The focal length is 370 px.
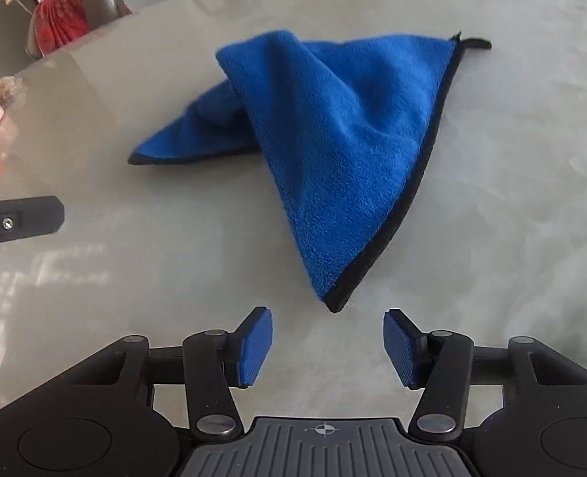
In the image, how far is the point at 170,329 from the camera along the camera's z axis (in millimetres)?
218

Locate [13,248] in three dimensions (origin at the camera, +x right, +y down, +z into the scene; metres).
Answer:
(-0.305, 0.012, 0.321)

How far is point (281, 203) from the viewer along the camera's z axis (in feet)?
0.801

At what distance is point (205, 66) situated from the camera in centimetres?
38.4

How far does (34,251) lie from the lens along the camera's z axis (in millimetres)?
304

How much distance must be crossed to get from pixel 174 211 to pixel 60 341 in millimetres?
137

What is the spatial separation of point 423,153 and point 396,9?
0.827 feet

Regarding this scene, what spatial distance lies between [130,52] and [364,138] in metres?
0.477

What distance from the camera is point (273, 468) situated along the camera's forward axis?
0.048m

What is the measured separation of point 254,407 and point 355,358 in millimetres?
58

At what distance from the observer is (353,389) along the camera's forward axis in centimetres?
17.2

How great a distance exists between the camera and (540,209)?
0.193 meters

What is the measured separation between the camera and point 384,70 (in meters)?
0.235

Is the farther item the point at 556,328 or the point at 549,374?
the point at 556,328

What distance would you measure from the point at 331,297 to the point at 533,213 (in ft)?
0.441

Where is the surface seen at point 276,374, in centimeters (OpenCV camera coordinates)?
(-1.0, 7.1, 18.7)

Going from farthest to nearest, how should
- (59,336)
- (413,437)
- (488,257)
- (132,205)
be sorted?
(132,205) → (59,336) → (488,257) → (413,437)

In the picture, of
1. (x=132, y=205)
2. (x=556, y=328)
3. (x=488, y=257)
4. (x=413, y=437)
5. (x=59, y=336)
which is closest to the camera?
(x=413, y=437)

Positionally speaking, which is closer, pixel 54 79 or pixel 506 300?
pixel 506 300

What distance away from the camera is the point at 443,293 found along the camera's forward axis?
18.4 centimetres

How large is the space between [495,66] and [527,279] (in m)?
0.206

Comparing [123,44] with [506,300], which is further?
[123,44]

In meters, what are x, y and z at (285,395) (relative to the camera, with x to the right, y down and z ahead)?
(-0.005, 0.080, 0.179)
